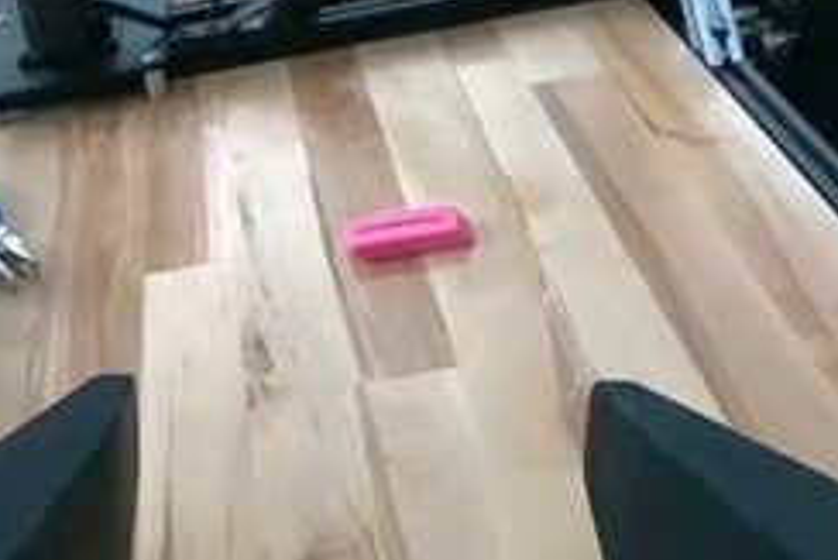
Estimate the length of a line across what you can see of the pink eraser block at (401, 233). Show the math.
True size ≈ 6.1 cm
Endpoints: (344, 242), (469, 224)
Size in pixels = sqrt((469 - 344)^2 + (242 - 224)^2) = 126 px
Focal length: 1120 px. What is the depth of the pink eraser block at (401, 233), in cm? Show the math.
Depth = focal length * true size / size in pixels = 1120 * 6.1 / 126 = 54.2 cm
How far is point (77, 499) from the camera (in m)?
0.081
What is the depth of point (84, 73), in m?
0.697
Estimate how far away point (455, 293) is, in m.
0.503
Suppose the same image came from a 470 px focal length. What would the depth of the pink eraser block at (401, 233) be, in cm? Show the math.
Depth = focal length * true size / size in pixels = 470 * 6.1 / 126 = 22.8 cm
